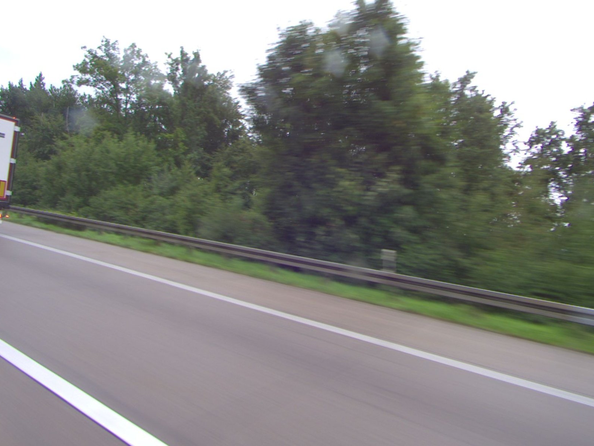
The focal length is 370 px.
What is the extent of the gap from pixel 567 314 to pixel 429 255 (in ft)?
18.7

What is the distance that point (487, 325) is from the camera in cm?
757

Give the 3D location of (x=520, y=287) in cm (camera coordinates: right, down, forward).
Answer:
(680, 190, 1083)

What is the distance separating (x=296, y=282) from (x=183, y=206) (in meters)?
11.3

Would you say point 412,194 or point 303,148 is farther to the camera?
point 303,148

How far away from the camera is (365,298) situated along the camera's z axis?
356 inches

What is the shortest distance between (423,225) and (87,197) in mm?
24327

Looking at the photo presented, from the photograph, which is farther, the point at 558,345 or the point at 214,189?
the point at 214,189

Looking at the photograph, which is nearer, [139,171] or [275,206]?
[275,206]

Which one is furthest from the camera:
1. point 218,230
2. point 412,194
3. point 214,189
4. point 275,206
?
point 214,189

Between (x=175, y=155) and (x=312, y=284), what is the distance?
3619cm

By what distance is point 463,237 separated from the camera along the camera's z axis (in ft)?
46.1

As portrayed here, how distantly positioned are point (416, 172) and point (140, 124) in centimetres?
3625

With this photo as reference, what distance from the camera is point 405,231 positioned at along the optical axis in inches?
511

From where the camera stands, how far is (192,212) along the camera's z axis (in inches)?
795

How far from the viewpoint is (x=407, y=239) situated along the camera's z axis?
12768 millimetres

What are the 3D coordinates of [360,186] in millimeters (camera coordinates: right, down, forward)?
(2207, -1208, 12657)

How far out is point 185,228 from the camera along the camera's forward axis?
19384 millimetres

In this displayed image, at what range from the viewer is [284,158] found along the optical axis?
604 inches

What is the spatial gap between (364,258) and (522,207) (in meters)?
6.16

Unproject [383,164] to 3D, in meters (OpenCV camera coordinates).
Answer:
(3.18, -2.07, 13.44)

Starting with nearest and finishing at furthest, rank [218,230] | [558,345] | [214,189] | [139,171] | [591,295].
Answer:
[558,345]
[591,295]
[218,230]
[214,189]
[139,171]

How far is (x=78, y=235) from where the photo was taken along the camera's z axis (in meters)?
16.3
